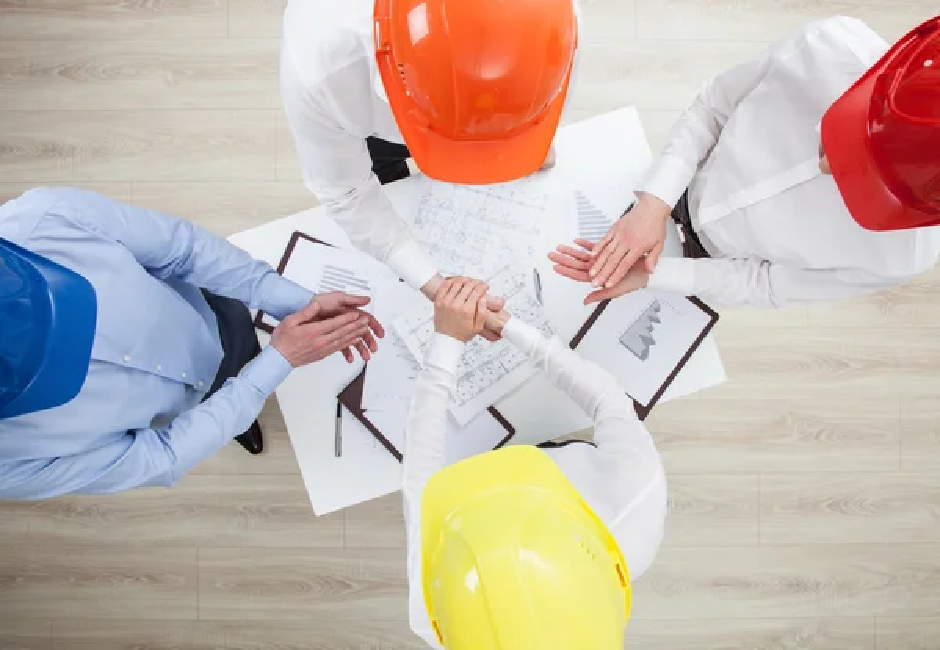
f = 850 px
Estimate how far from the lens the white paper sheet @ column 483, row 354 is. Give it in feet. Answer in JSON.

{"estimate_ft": 5.0}

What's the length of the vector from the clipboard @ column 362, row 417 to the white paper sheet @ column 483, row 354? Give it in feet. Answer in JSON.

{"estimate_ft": 0.8}

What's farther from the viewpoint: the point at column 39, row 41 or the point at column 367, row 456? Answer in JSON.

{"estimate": "point at column 39, row 41"}

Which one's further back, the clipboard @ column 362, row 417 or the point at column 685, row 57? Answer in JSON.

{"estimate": "point at column 685, row 57"}

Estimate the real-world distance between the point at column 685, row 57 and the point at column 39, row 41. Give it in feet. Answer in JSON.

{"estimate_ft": 4.9}

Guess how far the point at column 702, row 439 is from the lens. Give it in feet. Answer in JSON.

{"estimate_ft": 6.4}

